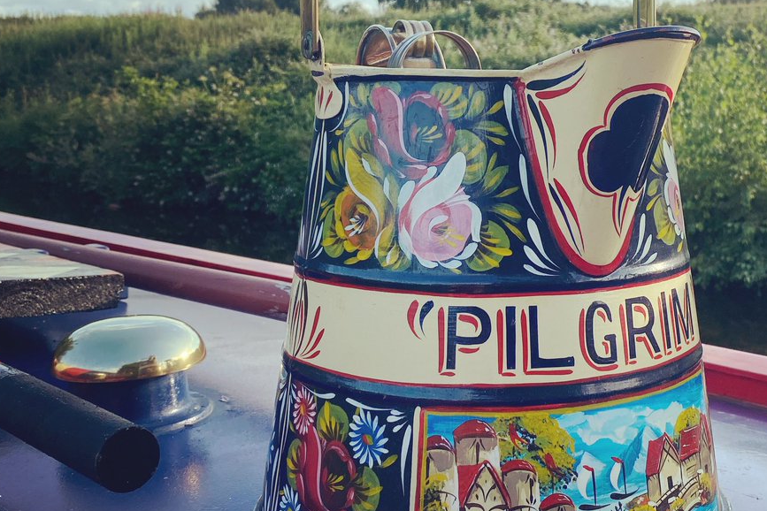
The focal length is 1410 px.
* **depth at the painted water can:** 26 inches
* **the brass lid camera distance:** 41 inches
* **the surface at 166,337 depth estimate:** 43 inches
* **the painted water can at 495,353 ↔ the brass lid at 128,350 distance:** 19 inches
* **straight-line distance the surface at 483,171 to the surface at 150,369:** 19 inches
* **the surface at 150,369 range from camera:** 41 inches
